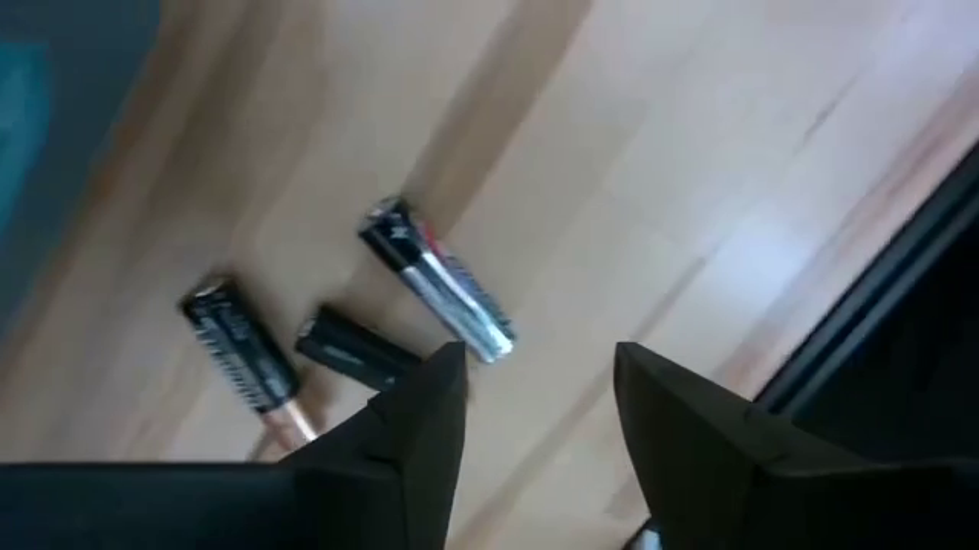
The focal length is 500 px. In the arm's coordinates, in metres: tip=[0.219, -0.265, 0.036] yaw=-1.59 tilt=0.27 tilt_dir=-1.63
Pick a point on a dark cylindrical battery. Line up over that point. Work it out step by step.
Dark cylindrical battery: pixel (395, 234)
Going straight down, the gripper lands at: (493, 299)
Error right in the picture ≈ -0.026 m
Error up in the picture ≈ 0.021 m
Picture right, in the arm's axes = (cos(yaw), sin(yaw)) = (cos(-1.59), sin(-1.59)) = (-0.019, -1.000)
Picture up, in the arm's axes = (-sin(yaw), cos(yaw)) = (1.000, -0.019)
Move = error right × picture right + error up × picture up = -0.026 × (-0.019, -1.000) + 0.021 × (1.000, -0.019) = (0.021, 0.026) m
New position = tip + move = (0.219, -0.265) + (0.021, 0.026) = (0.240, -0.239) m
Length of the move = √(0.021² + 0.026²) = 0.033 m
Lined up before the move (within 0.02 m)? 0.033 ≥ 0.02, so no
